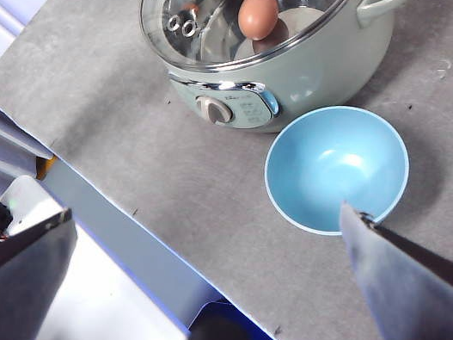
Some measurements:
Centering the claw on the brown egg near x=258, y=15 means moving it 2.0 in right and 2.0 in up.
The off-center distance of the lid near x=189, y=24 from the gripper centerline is 1.0 in left.
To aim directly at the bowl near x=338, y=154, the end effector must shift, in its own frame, down.
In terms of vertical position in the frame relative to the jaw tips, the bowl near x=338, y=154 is further up.
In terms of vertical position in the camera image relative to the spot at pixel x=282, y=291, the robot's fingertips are further up.
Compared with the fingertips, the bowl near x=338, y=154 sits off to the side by 4.9 in right.
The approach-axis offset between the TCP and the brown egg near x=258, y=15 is 12.8 in.
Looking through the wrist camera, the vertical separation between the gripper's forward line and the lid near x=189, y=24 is 1.6 in up.
